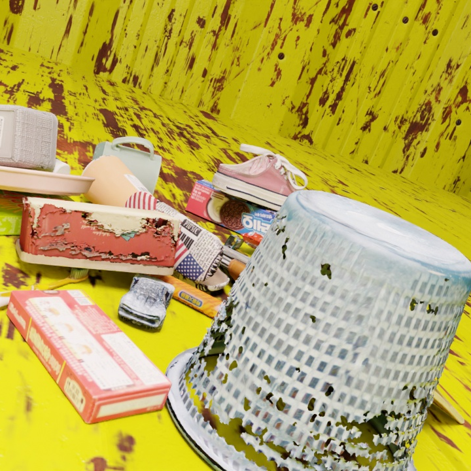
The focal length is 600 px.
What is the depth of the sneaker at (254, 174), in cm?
102.7
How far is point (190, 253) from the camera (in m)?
0.71
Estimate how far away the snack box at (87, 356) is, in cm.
50.1
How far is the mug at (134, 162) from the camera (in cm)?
96.3
